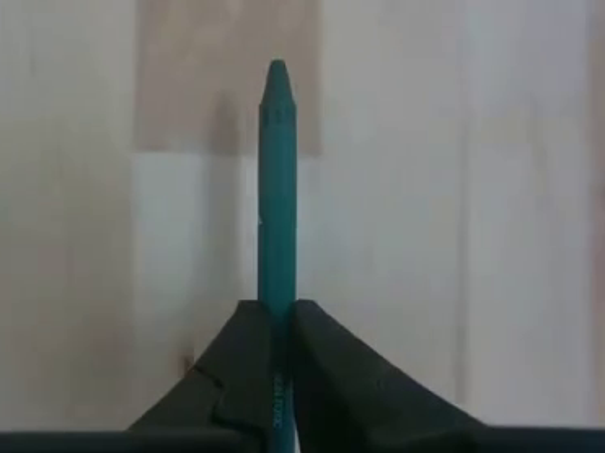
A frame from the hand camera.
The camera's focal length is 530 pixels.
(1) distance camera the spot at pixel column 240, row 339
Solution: about 8.5 cm
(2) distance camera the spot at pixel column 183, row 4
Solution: about 12.2 cm
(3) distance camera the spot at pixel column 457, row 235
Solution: about 15.1 cm
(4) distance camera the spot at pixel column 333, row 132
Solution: about 13.6 cm
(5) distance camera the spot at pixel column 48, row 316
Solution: about 10.8 cm
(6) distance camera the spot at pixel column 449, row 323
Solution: about 15.0 cm
